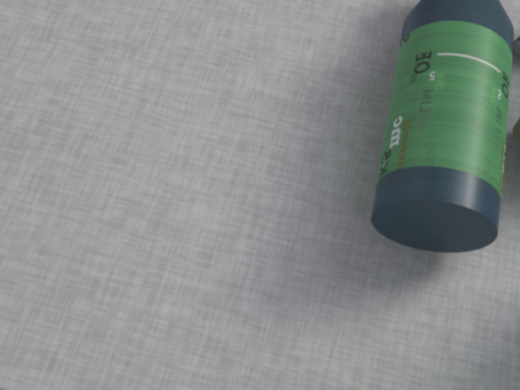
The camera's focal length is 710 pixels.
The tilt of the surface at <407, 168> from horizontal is 41°.
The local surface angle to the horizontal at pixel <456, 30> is 12°.
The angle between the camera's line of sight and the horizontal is 65°.
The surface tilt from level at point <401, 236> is 90°.
